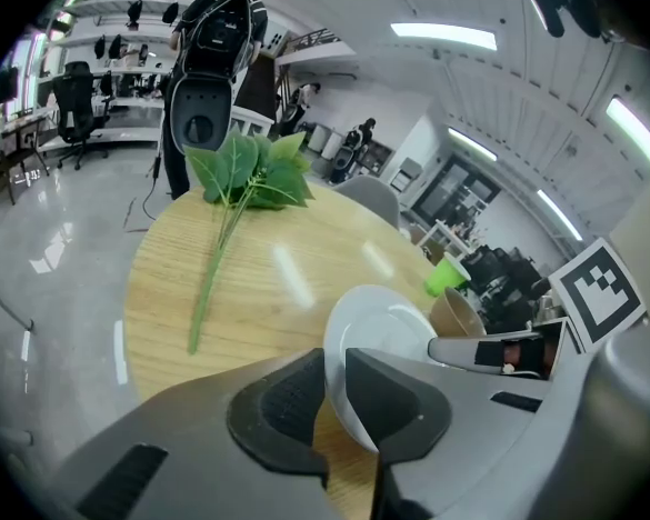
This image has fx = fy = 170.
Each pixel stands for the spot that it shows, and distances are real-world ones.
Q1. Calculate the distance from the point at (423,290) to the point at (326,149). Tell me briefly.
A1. approx 15.2 feet

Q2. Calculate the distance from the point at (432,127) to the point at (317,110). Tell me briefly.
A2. approx 10.4 feet

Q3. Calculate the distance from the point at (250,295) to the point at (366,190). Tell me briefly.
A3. approx 2.6 feet

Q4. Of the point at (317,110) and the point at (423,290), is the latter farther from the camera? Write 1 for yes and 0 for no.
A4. 0

